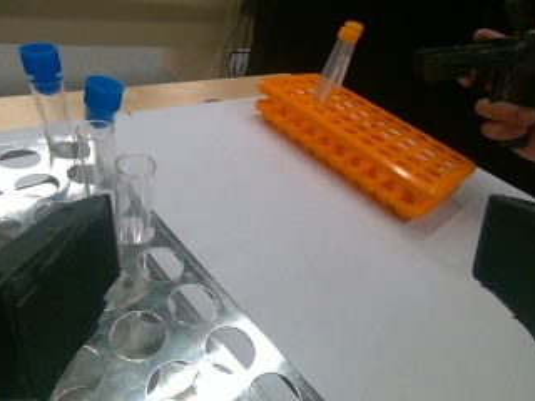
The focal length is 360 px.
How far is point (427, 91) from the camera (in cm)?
107.3
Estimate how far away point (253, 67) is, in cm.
148.7
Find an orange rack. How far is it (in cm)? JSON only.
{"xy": [388, 157], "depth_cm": 35.4}
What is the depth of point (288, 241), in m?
0.296
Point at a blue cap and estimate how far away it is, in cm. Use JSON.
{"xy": [102, 87], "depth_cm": 15.8}
